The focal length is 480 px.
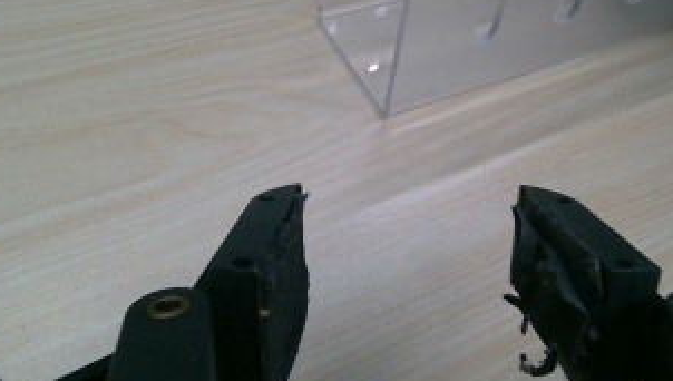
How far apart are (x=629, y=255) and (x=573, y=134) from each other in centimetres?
13.4

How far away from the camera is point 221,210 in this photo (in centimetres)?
16.3

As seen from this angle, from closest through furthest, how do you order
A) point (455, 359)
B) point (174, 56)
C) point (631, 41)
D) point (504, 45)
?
point (455, 359), point (504, 45), point (174, 56), point (631, 41)

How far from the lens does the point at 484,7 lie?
15.9cm

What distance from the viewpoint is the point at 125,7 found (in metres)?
0.218

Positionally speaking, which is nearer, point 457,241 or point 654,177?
point 457,241

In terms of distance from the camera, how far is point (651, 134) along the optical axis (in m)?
0.194

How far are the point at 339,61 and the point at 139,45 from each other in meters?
0.083

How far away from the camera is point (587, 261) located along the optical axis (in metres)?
0.074

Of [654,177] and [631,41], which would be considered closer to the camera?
[654,177]

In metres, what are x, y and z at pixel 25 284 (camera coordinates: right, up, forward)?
(-0.090, -0.027, 0.145)

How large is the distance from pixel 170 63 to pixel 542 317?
172 millimetres

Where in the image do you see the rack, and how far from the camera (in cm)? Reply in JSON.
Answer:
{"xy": [520, 10], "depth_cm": 16.7}

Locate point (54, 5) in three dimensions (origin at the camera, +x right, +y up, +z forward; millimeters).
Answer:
(-121, 80, 216)

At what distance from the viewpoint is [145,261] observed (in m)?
0.151

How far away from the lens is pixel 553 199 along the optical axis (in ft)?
0.306

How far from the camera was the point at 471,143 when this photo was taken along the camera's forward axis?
0.185 meters
